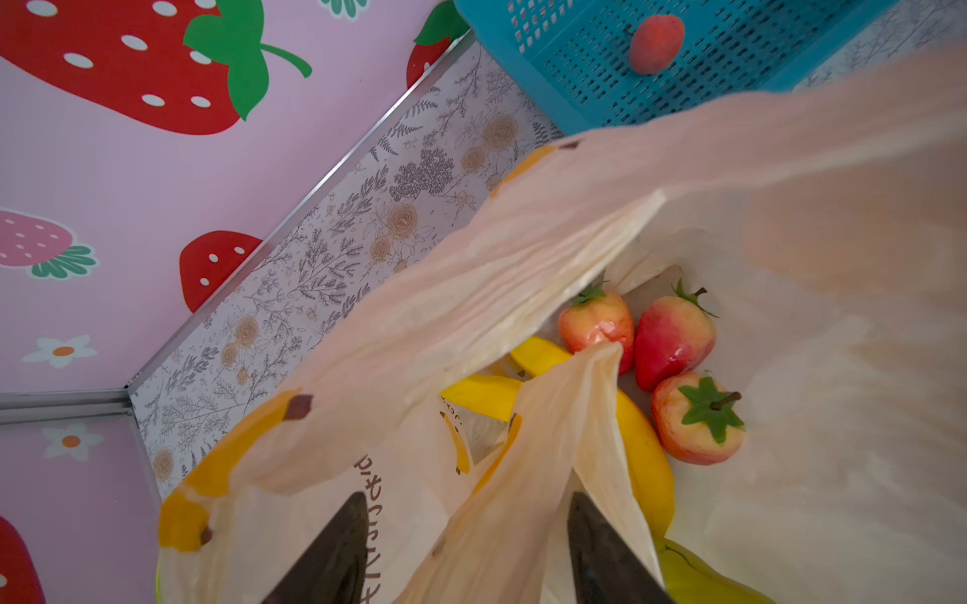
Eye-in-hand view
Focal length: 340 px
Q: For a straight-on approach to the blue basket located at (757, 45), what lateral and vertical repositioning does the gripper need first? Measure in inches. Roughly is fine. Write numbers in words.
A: Right: eleven inches, up: six inches.
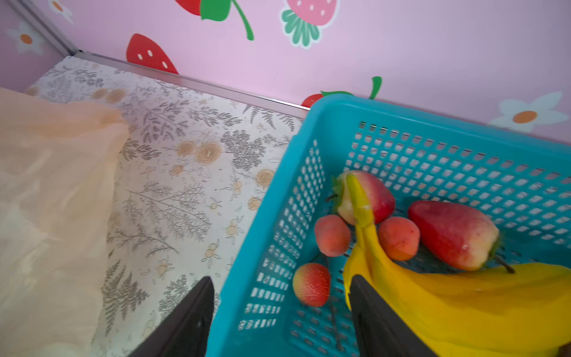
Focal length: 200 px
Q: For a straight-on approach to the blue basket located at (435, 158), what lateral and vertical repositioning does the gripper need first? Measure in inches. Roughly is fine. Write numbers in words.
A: Right: six inches, up: zero inches.
